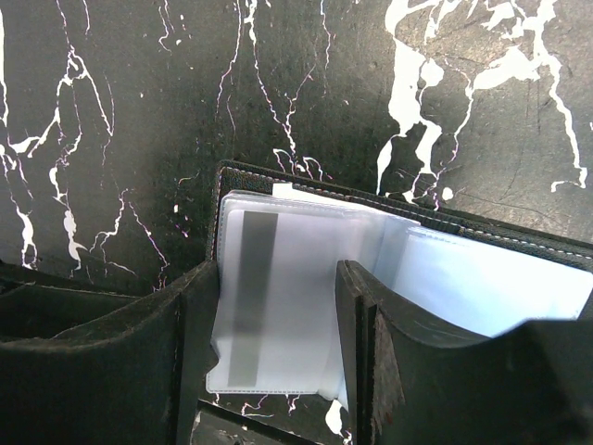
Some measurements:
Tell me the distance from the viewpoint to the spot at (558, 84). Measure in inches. 5
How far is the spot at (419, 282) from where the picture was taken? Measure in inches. 6
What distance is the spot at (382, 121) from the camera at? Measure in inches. 5
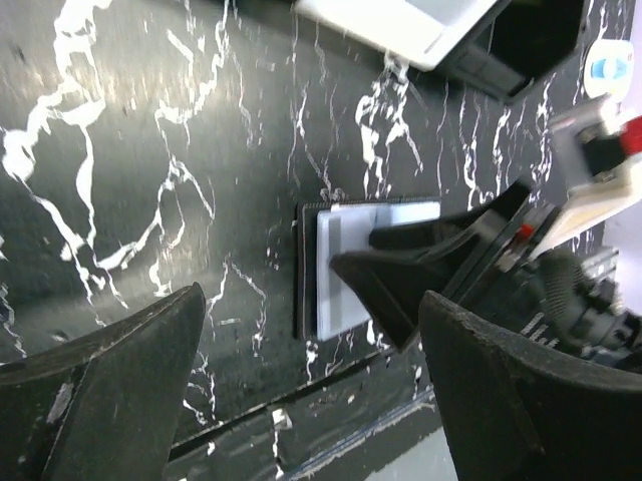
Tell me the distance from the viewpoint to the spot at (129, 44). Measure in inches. 8
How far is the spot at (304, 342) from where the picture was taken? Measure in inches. 12
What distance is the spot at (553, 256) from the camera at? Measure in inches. 8
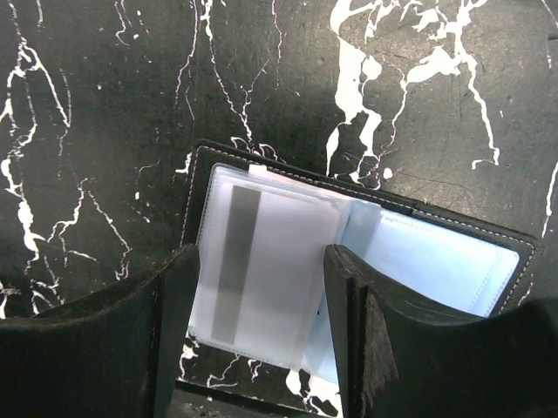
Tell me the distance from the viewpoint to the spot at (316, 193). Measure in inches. 6
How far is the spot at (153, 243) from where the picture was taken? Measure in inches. 7
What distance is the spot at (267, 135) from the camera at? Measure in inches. 6
